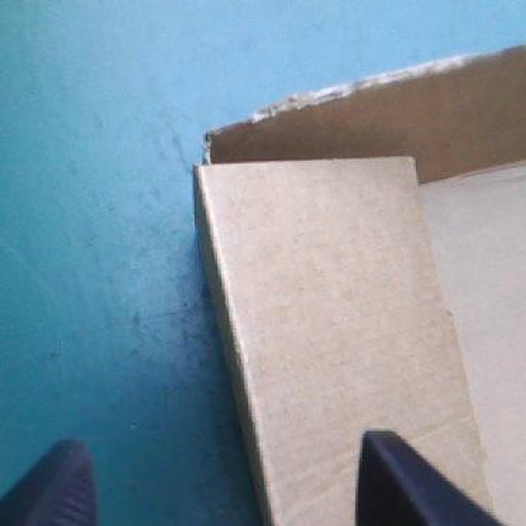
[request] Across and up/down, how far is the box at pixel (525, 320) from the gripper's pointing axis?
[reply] 13.7 centimeters right / 4.7 centimeters down
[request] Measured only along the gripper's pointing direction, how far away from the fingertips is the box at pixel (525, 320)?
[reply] approximately 19.0 centimeters
